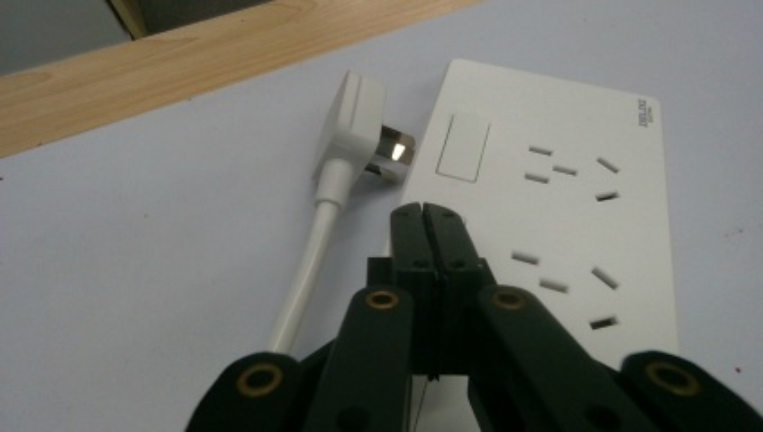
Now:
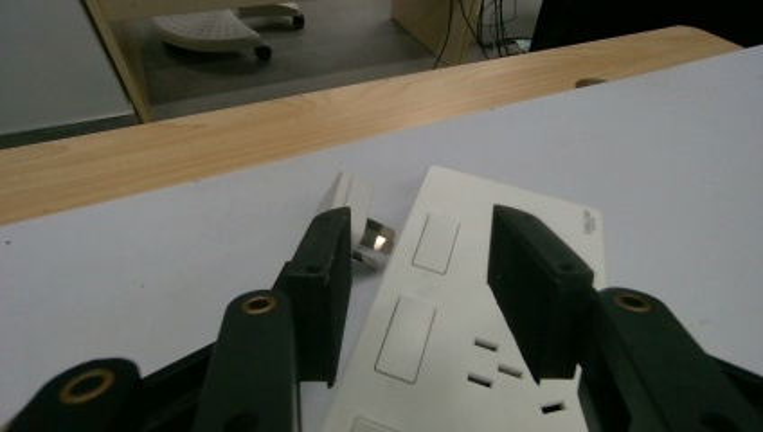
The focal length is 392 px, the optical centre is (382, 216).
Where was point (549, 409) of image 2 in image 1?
[599, 324]
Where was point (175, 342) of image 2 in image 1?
[187, 272]
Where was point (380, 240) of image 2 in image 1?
[399, 149]
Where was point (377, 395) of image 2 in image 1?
hidden
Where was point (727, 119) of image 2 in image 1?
out of view
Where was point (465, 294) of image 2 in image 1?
[499, 203]
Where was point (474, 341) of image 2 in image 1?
[511, 254]
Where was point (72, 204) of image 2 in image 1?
[66, 135]
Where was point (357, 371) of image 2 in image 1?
hidden
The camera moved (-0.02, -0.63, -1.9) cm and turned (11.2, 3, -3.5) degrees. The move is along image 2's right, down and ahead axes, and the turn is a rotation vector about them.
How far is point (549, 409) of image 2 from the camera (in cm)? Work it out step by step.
Match in image 1: (599, 324)
Lens distortion: small
With the camera's turn undone = (599, 324) rotated by (-11.2, -3, 3.5) degrees = (579, 421)
Parallax in x = 579 − 549 = 30 px
Pixels from centre = 579 − 382 = 197 px
Depth = (focal length × move right − pixels from centre × move ahead) / parallax = (392 × (-0.02) − 197 × (-1.9)) / 30 = (-7.84 − (-374.3)) / 30 = 366.46 / 30 = 12.2 cm
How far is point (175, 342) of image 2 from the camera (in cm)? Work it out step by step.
Match in image 1: (187, 272)
Lens distortion: small
With the camera's turn undone = (187, 272) rotated by (-11.2, -3, 3.5) degrees = (145, 342)
Parallax in x = 145 − 175 = -30 px
Pixels from centre = 145 − 382 = -237 px
Depth = (focal length × move right − pixels from centre × move ahead) / parallax = (392 × (-0.02) − (-237) × (-1.9)) / (-30) = (-7.84 − 450.3) / (-30) = -458.14 / (-30) = 15.3 cm
